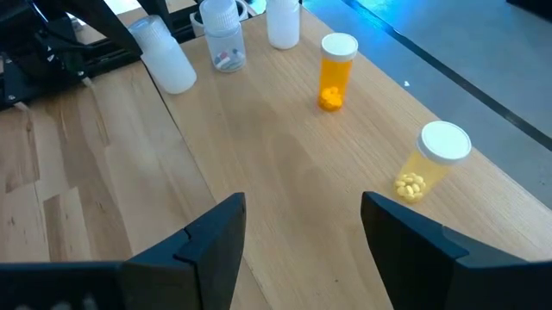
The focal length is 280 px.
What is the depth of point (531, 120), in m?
1.47
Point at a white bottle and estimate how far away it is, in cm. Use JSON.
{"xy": [164, 57], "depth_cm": 23.8}
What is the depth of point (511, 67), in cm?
169.6
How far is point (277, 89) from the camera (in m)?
0.26
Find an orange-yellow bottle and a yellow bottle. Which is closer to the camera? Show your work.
Orange-yellow bottle: pixel (340, 44), depth ≈ 20.2 cm
Yellow bottle: pixel (443, 143), depth ≈ 15.1 cm
Compare the depths: 15.1 < 20.2
Answer: yellow bottle
